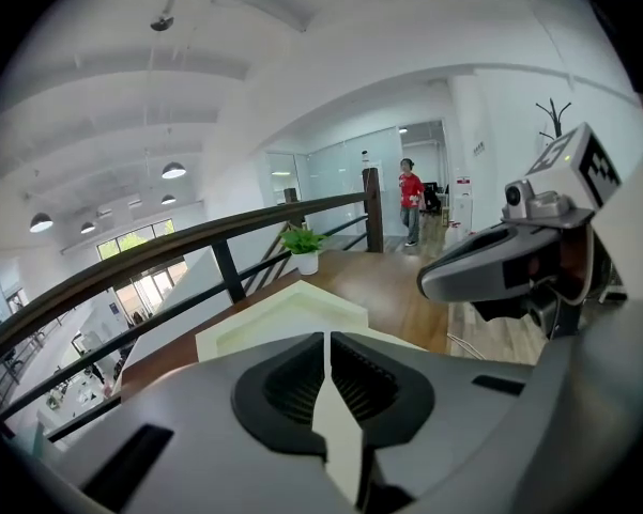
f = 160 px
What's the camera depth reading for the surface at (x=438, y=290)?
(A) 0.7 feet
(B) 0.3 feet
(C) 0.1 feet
B
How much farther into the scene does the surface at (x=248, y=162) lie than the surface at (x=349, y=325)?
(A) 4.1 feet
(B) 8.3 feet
B
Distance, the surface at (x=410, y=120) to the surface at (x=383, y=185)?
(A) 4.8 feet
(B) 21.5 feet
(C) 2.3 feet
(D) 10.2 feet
A
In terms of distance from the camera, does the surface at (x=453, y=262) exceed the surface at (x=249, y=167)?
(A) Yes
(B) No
B
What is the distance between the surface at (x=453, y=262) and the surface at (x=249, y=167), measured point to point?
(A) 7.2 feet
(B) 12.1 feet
B
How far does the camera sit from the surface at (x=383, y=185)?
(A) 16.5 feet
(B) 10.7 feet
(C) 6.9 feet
B
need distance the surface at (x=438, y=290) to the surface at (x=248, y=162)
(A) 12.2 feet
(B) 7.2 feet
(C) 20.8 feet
A
